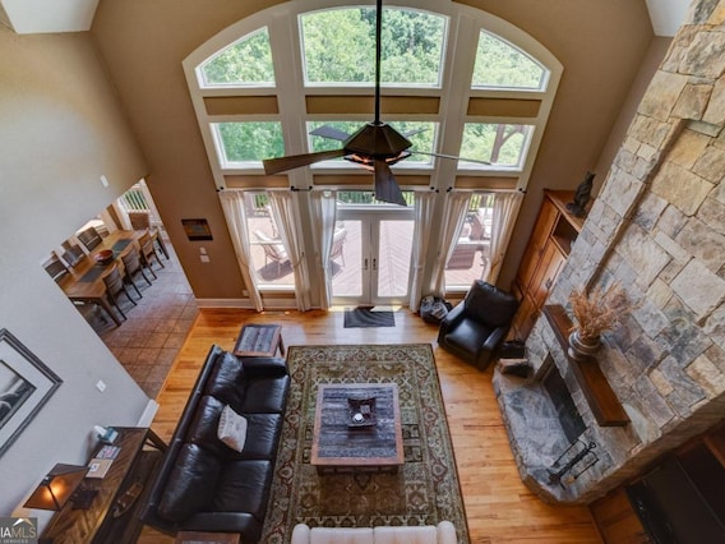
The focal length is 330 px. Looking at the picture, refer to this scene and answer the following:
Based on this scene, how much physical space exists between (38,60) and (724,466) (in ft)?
21.9

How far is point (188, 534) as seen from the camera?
309 cm

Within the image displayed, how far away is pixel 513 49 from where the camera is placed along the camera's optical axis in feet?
12.8

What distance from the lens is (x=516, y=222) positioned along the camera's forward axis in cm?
525

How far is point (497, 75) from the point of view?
162 inches

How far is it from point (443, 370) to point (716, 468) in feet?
9.94

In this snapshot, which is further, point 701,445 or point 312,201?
point 312,201

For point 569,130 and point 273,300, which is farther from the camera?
point 273,300

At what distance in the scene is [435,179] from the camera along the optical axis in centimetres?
483

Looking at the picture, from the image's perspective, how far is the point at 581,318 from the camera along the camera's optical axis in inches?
123

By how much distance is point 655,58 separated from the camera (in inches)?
144

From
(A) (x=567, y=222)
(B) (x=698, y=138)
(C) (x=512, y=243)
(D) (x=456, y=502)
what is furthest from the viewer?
(C) (x=512, y=243)

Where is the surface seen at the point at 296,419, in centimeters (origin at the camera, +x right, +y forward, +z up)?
(-90, 456, -202)

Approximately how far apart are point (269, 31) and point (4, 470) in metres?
4.90

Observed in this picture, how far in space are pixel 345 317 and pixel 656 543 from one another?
4603mm

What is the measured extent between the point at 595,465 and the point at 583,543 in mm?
977

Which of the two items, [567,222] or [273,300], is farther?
[273,300]

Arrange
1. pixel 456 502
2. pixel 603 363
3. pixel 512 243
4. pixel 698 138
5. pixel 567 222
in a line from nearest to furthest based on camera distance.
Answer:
pixel 698 138 < pixel 603 363 < pixel 456 502 < pixel 567 222 < pixel 512 243

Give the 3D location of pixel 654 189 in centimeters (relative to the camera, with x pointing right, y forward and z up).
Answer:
(243, 274, 68)

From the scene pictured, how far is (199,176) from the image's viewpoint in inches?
192

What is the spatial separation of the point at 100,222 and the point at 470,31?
8.27 m

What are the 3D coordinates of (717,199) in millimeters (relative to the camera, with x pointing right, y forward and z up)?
(2394, 2209, 485)

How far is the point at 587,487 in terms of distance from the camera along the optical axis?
3.29 metres
